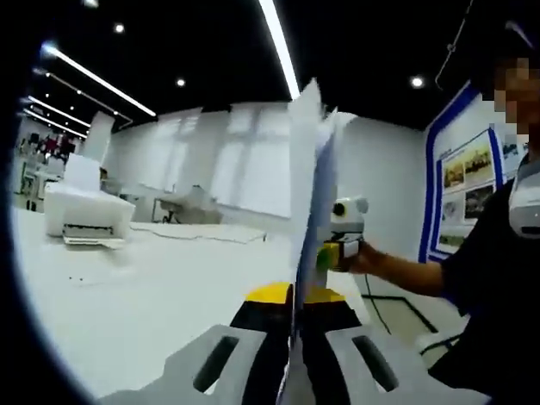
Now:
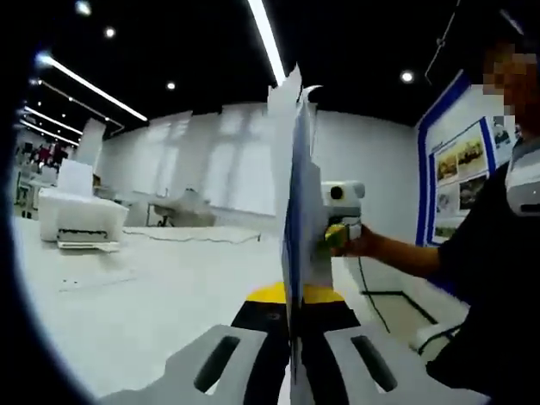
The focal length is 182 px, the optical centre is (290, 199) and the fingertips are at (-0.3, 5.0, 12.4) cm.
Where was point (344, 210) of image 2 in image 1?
[346, 226]
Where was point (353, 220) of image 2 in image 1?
[354, 236]
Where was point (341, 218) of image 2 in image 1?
[343, 234]
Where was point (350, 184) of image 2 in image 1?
[353, 200]
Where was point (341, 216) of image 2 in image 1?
[343, 232]
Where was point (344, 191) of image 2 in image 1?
[346, 208]
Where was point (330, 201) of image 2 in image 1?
[334, 217]
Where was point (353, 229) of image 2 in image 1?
[349, 246]
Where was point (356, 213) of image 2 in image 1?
[359, 229]
